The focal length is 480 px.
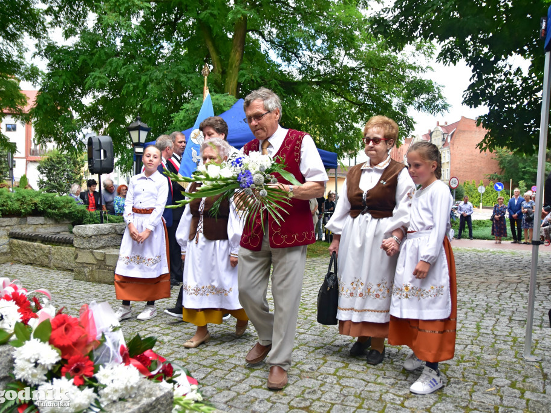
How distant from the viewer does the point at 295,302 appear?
11.3ft

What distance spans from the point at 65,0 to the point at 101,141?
25.9 feet

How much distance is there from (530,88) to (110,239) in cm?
885

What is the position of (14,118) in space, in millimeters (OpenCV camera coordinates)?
(-9618, -3227, 17397)

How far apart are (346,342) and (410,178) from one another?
1.72 metres

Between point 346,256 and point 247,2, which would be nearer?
point 346,256

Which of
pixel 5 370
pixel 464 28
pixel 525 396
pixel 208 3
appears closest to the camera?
pixel 5 370

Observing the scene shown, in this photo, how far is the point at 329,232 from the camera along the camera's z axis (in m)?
16.0

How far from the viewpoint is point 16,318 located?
227 centimetres

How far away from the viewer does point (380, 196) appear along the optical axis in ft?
12.3

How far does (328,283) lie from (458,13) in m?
8.26

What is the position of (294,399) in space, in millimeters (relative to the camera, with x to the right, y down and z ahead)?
(128, 1278, 3140)

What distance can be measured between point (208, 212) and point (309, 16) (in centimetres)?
1001

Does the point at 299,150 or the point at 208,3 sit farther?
the point at 208,3

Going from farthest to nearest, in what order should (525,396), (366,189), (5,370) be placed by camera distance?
(366,189)
(525,396)
(5,370)

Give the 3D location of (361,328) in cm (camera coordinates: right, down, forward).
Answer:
(68, 96, 378)

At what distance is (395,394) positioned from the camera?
326 centimetres

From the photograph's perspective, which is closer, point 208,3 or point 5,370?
point 5,370

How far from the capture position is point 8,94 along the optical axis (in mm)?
16338

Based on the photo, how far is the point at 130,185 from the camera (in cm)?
525

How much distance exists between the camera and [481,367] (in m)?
3.80

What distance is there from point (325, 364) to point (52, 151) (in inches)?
1966

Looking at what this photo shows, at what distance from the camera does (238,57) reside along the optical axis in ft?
41.7
